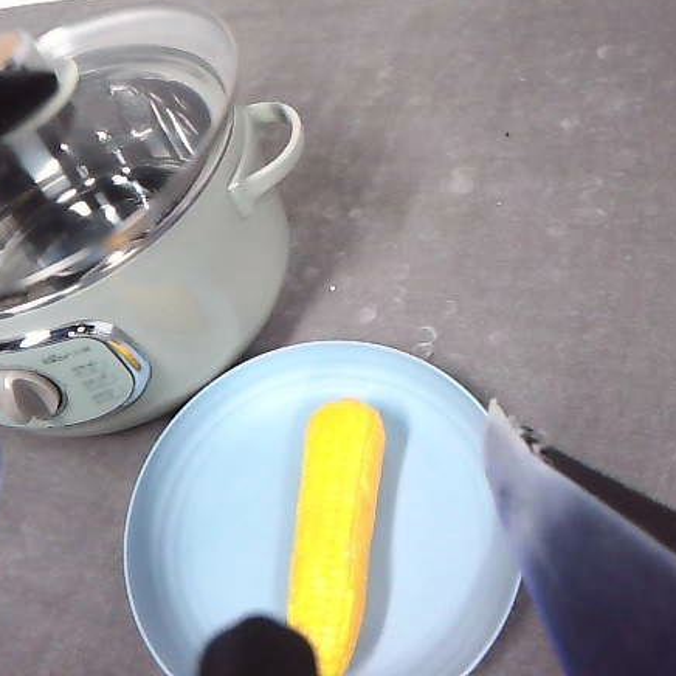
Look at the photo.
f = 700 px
If the lid gets towed away from the middle of the image, which side goes last, right or left?
=> right
Does the corn fall short of being as far from the camera as the lid?
=> yes
After a 180-degree roll of the camera about its lens axis, is the corn pictured to the right or left of the lid?
=> left
For a narrow frame that holds only half the photo, right or left, which half should go in so the part of the light-blue plate at (210,524) is excluded?
=> right
Viewing the camera frame through a mirror by mistake, on which side of the gripper would the corn seem to be, left or right?
=> left
